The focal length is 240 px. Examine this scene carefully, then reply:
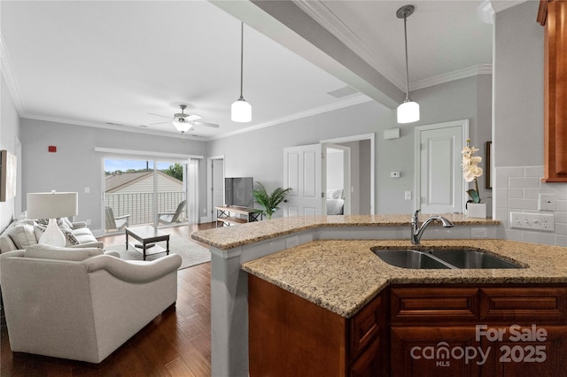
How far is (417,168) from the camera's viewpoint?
3479 millimetres

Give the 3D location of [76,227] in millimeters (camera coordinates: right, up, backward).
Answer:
(-3878, -739, -4566)

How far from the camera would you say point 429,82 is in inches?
132

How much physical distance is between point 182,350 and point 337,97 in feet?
13.0

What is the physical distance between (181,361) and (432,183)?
3505 mm

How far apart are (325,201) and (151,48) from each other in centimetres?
353

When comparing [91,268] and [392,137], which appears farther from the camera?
[392,137]

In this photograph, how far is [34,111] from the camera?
15.7ft

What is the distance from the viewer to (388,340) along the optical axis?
3.82 ft

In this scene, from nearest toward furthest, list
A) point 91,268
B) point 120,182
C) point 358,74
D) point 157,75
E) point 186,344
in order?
point 91,268
point 186,344
point 358,74
point 157,75
point 120,182

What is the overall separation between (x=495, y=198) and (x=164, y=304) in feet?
9.89

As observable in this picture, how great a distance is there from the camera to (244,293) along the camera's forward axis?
137cm

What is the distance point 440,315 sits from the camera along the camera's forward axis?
116 cm

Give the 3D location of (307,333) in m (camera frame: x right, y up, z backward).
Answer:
(0.11, -0.63, -1.05)

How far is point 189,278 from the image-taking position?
132 inches

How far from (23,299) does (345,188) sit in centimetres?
526

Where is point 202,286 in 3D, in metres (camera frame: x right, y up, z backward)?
(-1.04, -1.25, -3.11)

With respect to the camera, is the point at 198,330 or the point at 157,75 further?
the point at 157,75

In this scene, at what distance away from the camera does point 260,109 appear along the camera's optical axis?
477 centimetres

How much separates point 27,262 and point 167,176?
225 inches

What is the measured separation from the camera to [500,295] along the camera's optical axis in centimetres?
115

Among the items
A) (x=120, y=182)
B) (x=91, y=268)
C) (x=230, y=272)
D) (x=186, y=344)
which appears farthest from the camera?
(x=120, y=182)

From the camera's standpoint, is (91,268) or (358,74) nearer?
(91,268)
